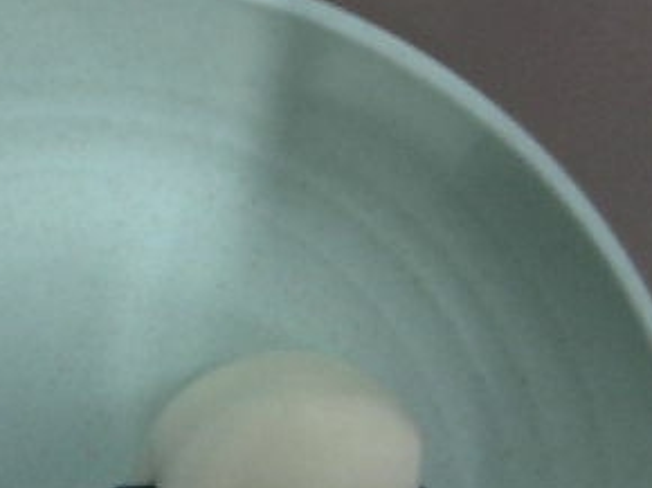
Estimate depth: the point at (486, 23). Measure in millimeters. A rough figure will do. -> 174 mm
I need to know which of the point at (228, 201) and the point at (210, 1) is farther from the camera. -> the point at (228, 201)
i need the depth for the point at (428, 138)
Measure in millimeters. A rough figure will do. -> 154 mm
